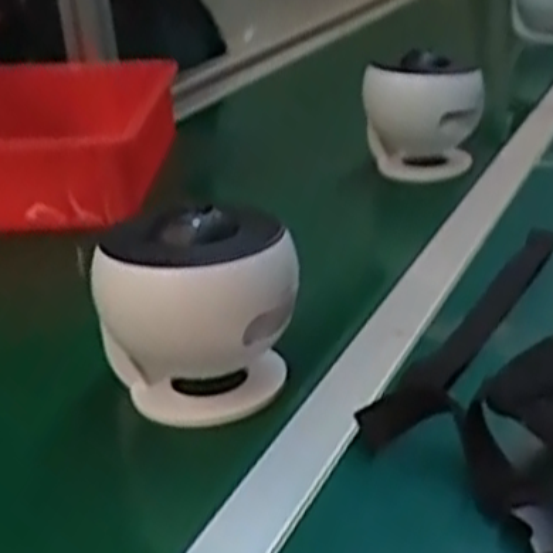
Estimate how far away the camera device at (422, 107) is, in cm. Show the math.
Edges: (422, 49), (422, 183)
Real size ~ 14.0 cm
Size in the image = 183 - 49 = 134 px
Focal length ~ 980 px
Depth = focal length * real size / size in the image = 980 * 14.0 / 134 = 102.4 cm
